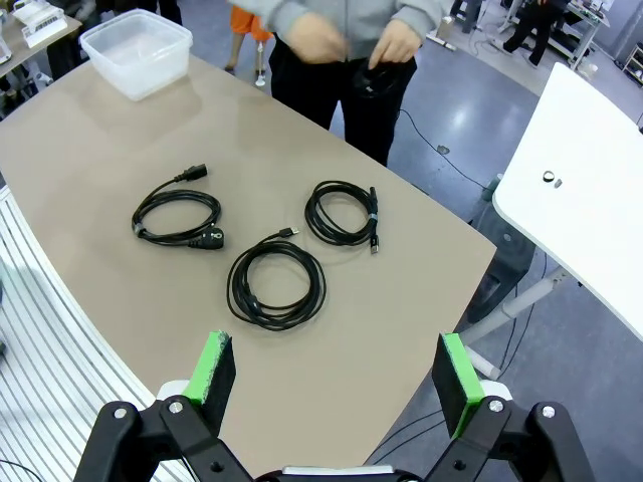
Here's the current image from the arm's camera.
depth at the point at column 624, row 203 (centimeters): 82.7
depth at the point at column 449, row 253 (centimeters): 64.4
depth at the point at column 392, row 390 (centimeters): 51.2
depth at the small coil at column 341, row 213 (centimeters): 65.8
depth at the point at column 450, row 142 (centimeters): 214.0
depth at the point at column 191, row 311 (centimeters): 53.2
